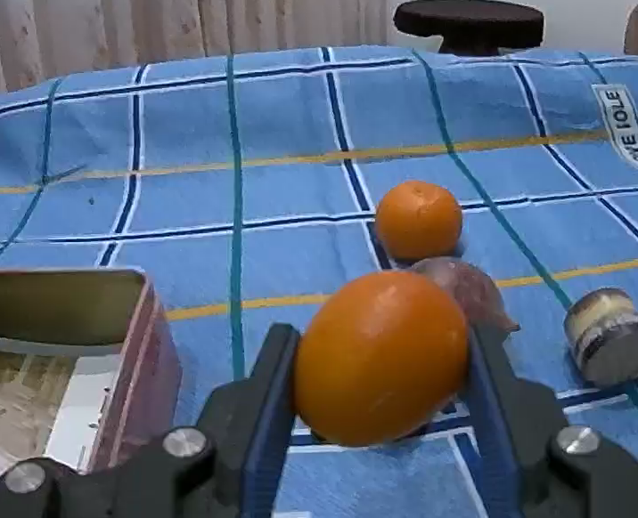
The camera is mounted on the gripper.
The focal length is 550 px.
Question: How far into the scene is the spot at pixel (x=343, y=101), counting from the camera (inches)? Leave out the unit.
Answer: 15.6

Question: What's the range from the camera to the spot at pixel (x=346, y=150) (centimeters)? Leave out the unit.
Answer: 38.6

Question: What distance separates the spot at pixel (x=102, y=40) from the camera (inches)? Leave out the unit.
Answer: 45.2

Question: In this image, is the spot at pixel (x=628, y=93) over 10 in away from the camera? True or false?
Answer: true

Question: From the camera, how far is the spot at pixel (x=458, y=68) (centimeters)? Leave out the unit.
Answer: 39.7

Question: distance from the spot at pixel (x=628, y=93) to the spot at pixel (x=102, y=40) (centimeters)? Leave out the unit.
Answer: 115.4

